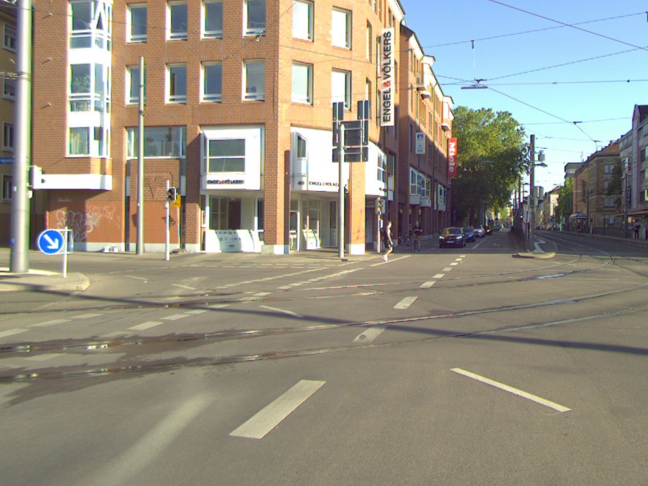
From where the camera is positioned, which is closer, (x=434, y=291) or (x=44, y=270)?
(x=434, y=291)

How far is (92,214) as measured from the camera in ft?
99.3

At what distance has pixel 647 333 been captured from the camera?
24.2ft

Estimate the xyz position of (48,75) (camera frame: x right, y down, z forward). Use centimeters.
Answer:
(-1469, -863, 2946)

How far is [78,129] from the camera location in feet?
97.3

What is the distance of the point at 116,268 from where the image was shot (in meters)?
18.0

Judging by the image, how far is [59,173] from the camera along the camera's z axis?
2958cm

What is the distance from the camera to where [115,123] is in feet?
97.5

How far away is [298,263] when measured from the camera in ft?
69.5

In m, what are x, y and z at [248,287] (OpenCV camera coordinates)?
(-1.76, 0.99, 12.84)

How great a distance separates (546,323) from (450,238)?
3108 centimetres

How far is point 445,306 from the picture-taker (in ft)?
32.3

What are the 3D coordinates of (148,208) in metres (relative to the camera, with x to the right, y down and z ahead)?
(-9.36, -1.83, 29.45)

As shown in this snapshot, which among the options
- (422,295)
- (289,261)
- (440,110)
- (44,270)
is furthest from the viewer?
(440,110)

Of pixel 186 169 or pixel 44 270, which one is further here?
pixel 186 169

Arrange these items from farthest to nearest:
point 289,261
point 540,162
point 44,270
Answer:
point 540,162 > point 289,261 > point 44,270

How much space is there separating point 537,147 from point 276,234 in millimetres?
15970

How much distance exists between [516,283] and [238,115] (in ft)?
62.3

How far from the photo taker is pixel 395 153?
39.6 m

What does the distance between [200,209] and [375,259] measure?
1097 cm

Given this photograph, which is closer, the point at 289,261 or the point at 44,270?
the point at 44,270

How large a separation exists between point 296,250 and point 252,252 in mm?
2538

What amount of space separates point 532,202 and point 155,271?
871 inches
